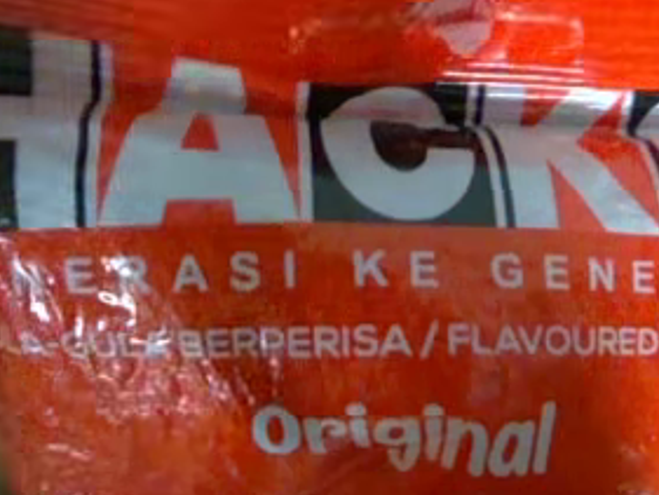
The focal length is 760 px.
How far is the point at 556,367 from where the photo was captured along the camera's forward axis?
79mm

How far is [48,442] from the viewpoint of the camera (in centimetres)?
8.5

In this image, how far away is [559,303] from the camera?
0.079 meters

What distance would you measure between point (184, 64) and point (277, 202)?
20 millimetres

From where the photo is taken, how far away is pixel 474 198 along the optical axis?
8.2 cm

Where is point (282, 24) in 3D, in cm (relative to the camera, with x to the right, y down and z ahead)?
(-0.5, -2.5, 8.9)

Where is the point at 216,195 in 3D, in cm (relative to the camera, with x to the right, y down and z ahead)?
(-1.1, -0.5, 8.3)

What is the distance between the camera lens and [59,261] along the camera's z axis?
8.3cm

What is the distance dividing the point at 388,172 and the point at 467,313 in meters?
0.017

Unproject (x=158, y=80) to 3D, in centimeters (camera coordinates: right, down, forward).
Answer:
(-1.9, -1.8, 8.9)

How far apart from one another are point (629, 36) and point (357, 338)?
4.8cm

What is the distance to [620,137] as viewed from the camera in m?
0.088

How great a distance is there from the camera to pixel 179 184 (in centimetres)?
8.3

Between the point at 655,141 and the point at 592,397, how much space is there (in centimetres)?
3.2

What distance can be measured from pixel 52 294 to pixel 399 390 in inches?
1.48

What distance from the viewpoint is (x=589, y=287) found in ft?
0.262

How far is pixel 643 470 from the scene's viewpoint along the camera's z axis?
81 millimetres
